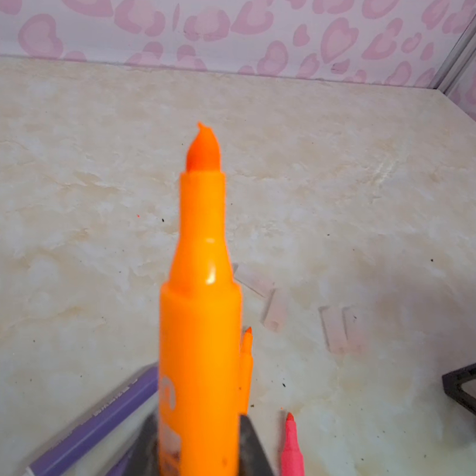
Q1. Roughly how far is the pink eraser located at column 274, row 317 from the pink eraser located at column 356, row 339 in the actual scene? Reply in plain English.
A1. Straight-line distance, the pink eraser located at column 274, row 317 to the pink eraser located at column 356, row 339: 77 mm.

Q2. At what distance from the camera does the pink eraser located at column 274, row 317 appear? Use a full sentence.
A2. The picture puts the pink eraser located at column 274, row 317 at a depth of 343 mm.

